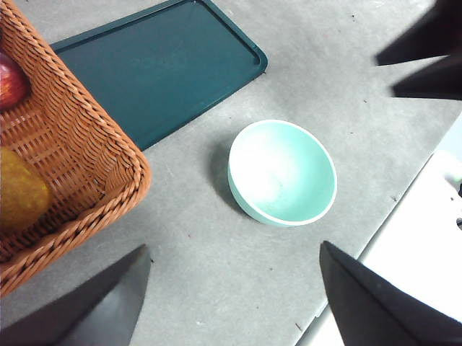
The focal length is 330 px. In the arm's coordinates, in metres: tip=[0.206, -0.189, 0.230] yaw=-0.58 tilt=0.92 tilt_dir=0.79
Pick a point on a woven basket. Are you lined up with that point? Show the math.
Woven basket: pixel (97, 172)
Spot straight below the gripper: (180, 321)
Error right in the image ≈ -0.093 m
Error up in the image ≈ 0.126 m
Image right, in the arm's axes = (cos(yaw), sin(yaw)) = (cos(-0.58), sin(-0.58)) = (0.836, -0.548)
Image up, in the arm's axes = (-sin(yaw), cos(yaw)) = (0.548, 0.836)
Move = error right * image right + error up * image up = -0.093 * (0.836, -0.548) + 0.126 * (0.548, 0.836) = (-0.009, 0.156) m
Goal = tip + move = (0.206, -0.189) + (-0.009, 0.156) = (0.197, -0.033) m
Length of the move = sqrt((-0.009)^2 + 0.156^2) = 0.156 m
Lined up (within 0.02 m)? 0.156 >= 0.02, so no
